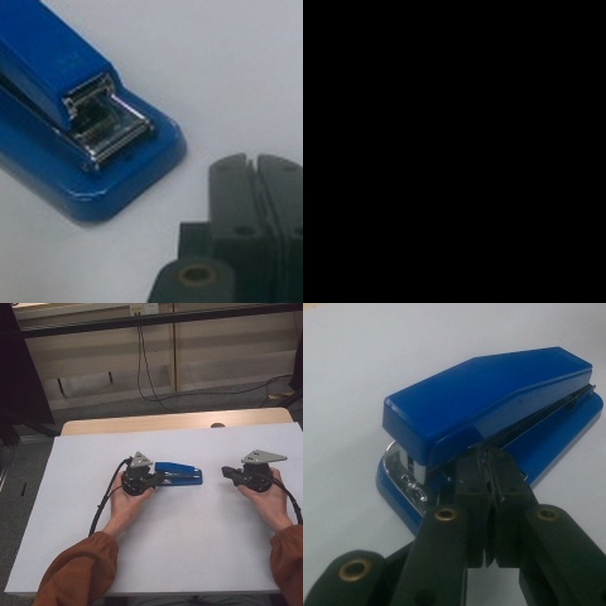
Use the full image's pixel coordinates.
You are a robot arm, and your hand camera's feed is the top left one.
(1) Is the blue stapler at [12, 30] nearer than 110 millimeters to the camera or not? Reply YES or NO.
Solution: NO
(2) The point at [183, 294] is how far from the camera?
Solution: Roughly 6.2 centimeters
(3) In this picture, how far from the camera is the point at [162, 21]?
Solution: Roughly 24.8 centimeters
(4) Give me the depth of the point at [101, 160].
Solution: Roughly 16.1 centimeters
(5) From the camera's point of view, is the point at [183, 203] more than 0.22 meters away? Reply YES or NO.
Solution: NO
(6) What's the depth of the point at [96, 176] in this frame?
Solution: Roughly 16.2 centimeters
